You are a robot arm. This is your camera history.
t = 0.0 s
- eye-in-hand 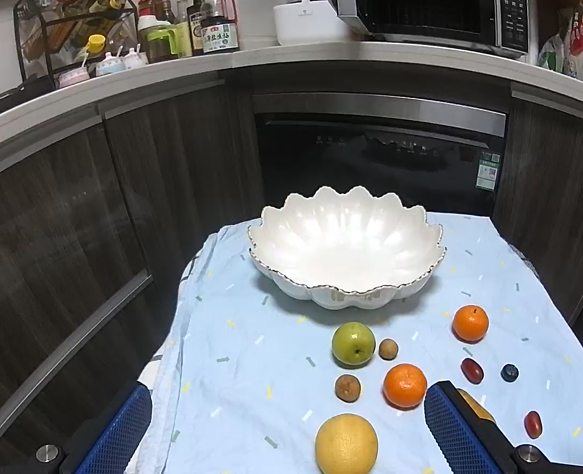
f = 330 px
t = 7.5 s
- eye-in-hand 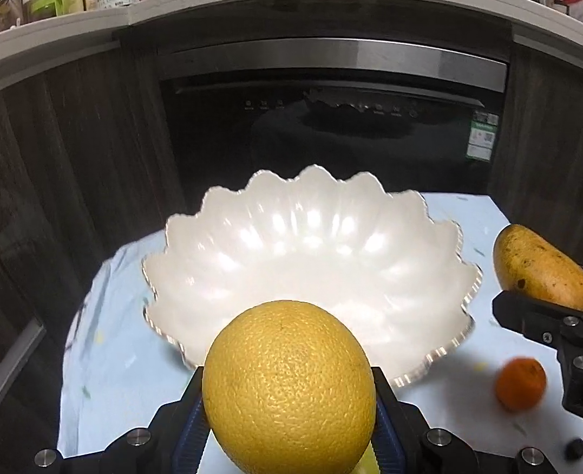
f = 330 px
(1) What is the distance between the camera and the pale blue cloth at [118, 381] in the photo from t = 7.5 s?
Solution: About 23.6 centimeters.
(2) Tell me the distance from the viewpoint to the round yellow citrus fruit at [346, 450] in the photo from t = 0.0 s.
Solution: It's roughly 21.6 centimeters from the lens.
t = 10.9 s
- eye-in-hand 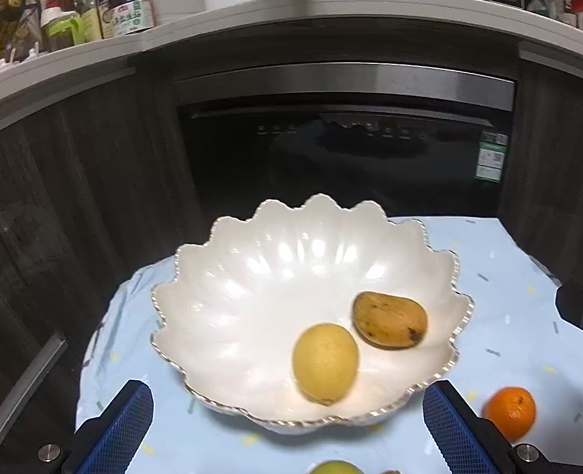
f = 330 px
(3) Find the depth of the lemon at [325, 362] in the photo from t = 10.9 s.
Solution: About 23.0 centimeters from the camera.
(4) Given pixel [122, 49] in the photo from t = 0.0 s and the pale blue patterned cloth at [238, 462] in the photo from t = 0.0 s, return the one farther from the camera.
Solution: pixel [122, 49] in the photo from t = 0.0 s
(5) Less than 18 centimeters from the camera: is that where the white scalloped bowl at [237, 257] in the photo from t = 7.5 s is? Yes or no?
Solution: no
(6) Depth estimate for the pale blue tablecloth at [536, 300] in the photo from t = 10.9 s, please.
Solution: Its depth is about 30.6 centimeters.
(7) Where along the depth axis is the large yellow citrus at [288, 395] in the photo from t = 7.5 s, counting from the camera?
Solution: Its depth is about 7.3 centimeters.
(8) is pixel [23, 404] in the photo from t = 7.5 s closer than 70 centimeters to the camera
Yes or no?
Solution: yes
